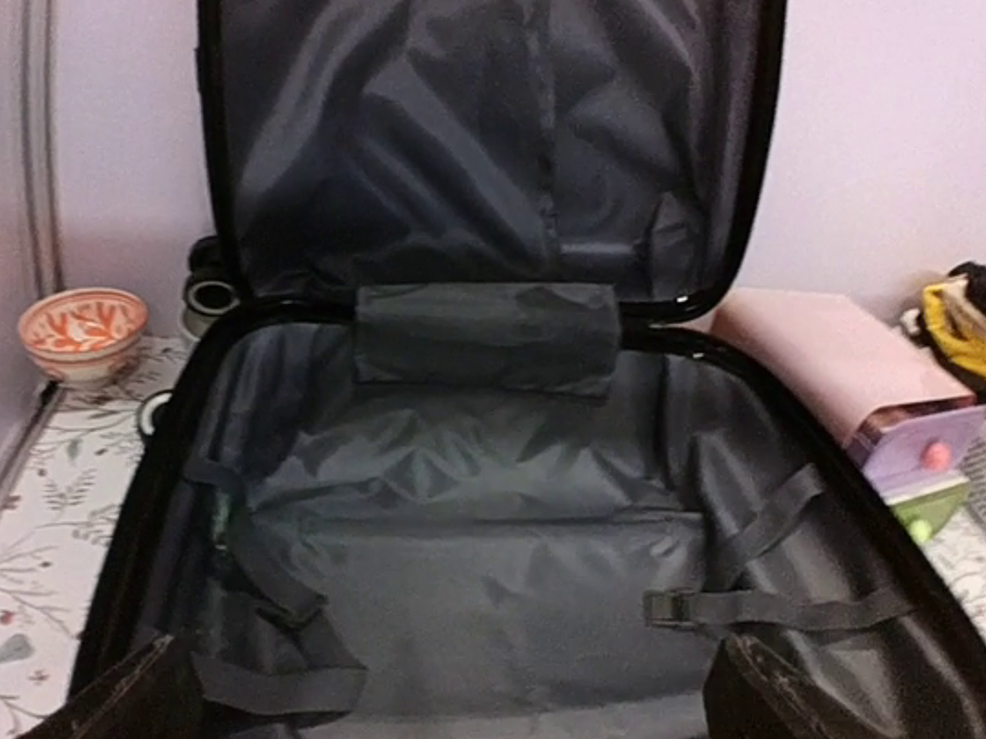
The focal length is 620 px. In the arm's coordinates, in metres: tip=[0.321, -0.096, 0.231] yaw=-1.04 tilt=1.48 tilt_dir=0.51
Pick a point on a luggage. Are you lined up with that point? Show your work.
Luggage: pixel (460, 511)
Going straight down, the gripper lands: below the image
Error right in the image ≈ 0.045 m
Error up in the image ≈ 0.263 m
Image right, in the arm's axes = (cos(yaw), sin(yaw)) = (cos(-1.04), sin(-1.04)) = (0.506, -0.862)
Image up, in the arm's axes = (-sin(yaw), cos(yaw)) = (0.862, 0.506)
Move = error right × image right + error up × image up = 0.045 × (0.506, -0.862) + 0.263 × (0.862, 0.506) = (0.249, 0.094) m
New position = tip + move = (0.321, -0.096) + (0.249, 0.094) = (0.570, -0.002) m
Distance to move = √(0.249² + 0.094²) = 0.266 m
Lined up (within 0.02 m)? 0.266 ≥ 0.02, so no
